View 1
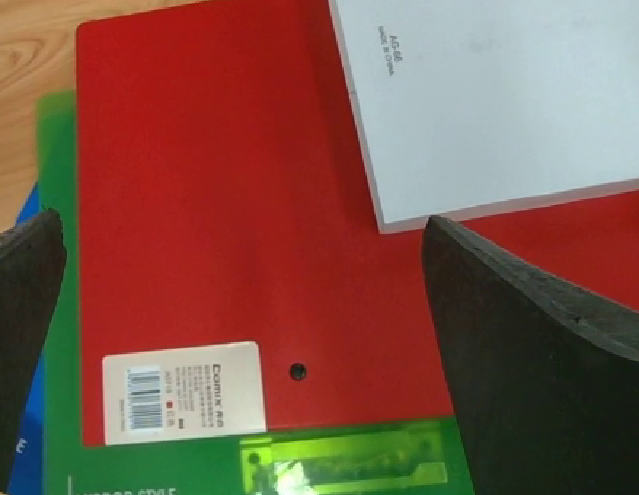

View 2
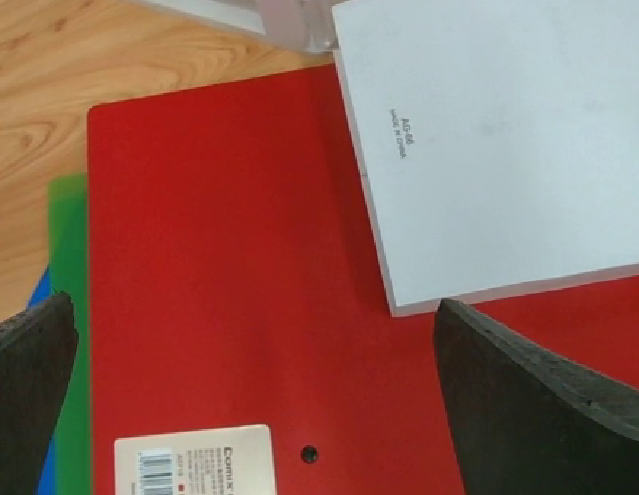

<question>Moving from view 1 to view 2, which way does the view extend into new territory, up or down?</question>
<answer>up</answer>
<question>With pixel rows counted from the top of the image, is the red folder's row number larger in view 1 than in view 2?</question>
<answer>no</answer>
